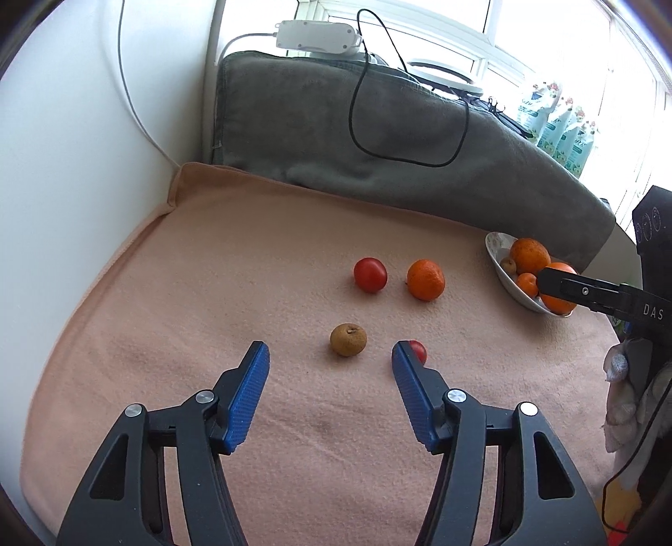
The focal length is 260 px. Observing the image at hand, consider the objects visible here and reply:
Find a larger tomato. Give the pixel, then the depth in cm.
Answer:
(370,274), 23.1 cm

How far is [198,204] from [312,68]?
0.227 meters

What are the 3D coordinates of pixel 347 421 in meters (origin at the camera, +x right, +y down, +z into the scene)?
(0.011, 0.091, 0.148)

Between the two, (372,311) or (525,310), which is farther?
(525,310)

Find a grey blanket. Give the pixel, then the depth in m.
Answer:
(315, 139), 0.304 m

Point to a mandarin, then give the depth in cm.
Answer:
[425,279], 23.2 cm

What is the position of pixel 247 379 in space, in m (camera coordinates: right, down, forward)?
(-0.030, 0.036, 0.083)

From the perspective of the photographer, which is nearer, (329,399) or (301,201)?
(329,399)

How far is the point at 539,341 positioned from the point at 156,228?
1.556 ft

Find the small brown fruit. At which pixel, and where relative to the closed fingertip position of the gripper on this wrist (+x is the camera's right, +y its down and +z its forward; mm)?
(348, 339), offset (12, 8, 47)

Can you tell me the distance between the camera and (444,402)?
6.9cm

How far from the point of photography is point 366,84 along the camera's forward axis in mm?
239

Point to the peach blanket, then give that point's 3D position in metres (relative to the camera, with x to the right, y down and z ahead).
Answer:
[209, 273], at (-0.110, -0.005, 0.215)

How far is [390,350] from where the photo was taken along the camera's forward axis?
19.8 cm

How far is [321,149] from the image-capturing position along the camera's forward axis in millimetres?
313

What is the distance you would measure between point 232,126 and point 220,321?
27.0cm

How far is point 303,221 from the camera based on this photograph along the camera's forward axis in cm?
30.2

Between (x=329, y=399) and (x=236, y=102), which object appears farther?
(x=236, y=102)

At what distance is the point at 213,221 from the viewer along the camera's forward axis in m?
0.271

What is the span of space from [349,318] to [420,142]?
0.244 metres

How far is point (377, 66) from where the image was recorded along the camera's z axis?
0.744 feet

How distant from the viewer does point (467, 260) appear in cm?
31.7

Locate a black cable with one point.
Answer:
(355, 142)
